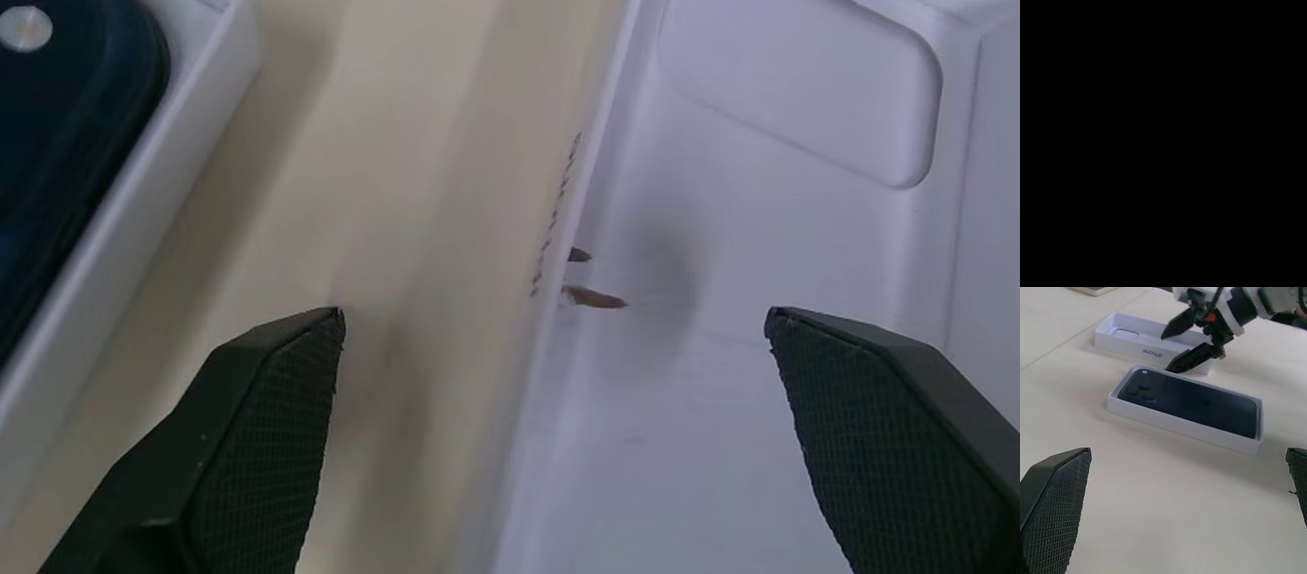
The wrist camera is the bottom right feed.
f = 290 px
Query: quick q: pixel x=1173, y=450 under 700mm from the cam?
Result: yes
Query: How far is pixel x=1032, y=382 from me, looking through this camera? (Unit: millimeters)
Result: about 324mm
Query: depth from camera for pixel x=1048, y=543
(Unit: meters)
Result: about 0.068m
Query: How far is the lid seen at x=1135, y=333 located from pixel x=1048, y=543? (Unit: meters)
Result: about 0.447m
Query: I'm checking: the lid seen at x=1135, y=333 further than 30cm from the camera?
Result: yes
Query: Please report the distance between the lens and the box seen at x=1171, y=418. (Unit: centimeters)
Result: about 30.1cm
